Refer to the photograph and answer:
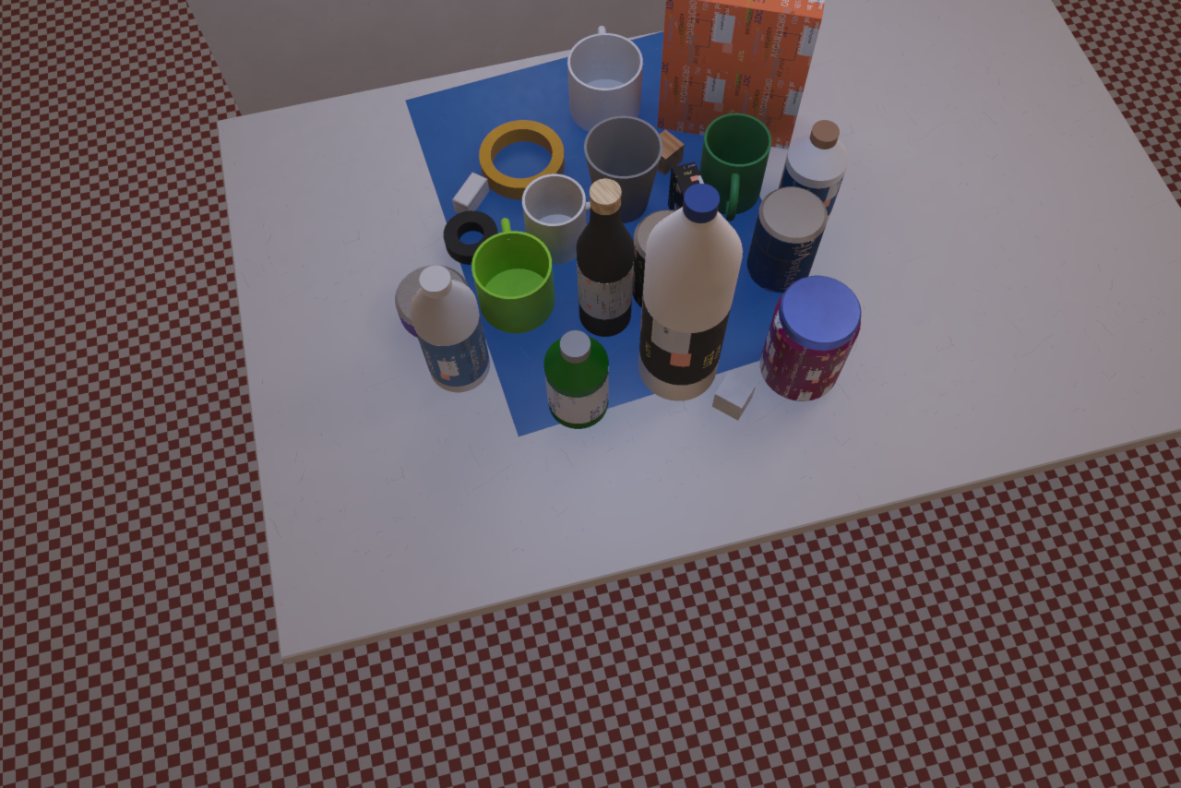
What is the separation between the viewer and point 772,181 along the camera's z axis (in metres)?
1.230

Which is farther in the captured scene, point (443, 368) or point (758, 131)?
point (758, 131)

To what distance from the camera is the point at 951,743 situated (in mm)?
1580

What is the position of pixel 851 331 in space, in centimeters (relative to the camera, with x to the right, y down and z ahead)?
(25.8, -6.2, 98.8)

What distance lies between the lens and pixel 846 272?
3.846ft

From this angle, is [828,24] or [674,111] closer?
[674,111]

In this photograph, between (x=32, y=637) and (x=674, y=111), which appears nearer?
(x=674, y=111)

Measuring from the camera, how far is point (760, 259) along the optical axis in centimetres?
111.9

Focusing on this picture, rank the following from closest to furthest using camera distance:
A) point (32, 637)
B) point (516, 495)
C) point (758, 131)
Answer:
1. point (516, 495)
2. point (758, 131)
3. point (32, 637)

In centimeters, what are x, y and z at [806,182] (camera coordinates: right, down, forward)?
(24.2, -23.7, 111.7)

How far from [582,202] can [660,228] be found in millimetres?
263

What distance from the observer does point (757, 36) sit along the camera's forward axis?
3.601 ft

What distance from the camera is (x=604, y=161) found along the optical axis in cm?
118.9

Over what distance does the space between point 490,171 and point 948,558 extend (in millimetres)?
1044

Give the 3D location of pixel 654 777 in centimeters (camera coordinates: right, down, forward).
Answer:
(10.0, 60.1, 156.3)

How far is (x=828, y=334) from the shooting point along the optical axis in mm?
987

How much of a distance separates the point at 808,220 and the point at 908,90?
13.64 inches

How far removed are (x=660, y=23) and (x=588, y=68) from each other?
0.364 metres

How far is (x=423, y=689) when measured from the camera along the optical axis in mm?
1625

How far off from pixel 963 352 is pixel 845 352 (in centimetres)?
20.0

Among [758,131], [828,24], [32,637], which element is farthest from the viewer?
[32,637]

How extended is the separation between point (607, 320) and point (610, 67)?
379mm

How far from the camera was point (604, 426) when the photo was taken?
109.1 centimetres
